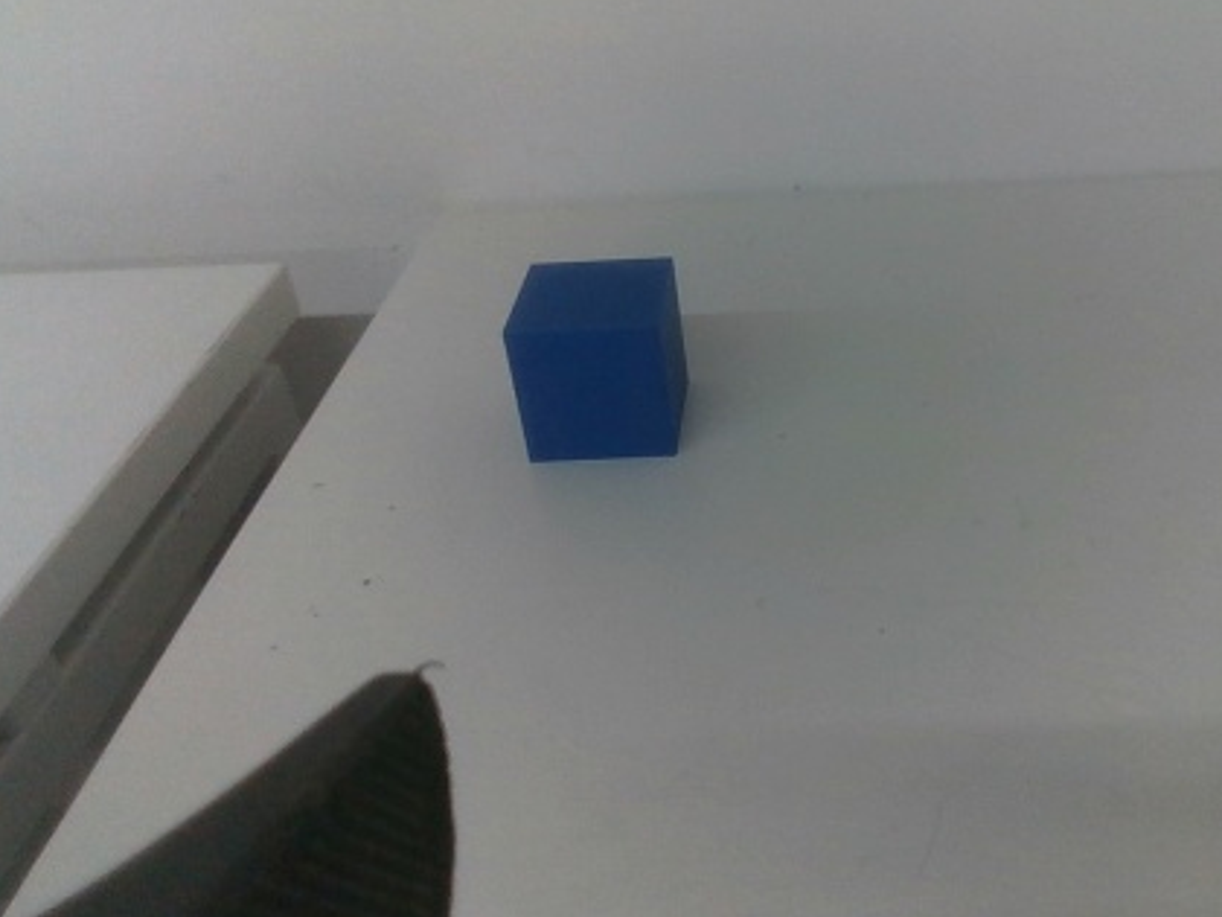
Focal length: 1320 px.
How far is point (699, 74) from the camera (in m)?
0.589
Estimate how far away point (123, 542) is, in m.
0.438
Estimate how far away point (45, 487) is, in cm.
43.8
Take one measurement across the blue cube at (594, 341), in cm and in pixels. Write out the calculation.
Physical size ≈ 6.7 cm
Endpoints: (591, 264), (599, 459)
Apparent size = √((599 - 591)² + (459 - 264)²) = 195 px
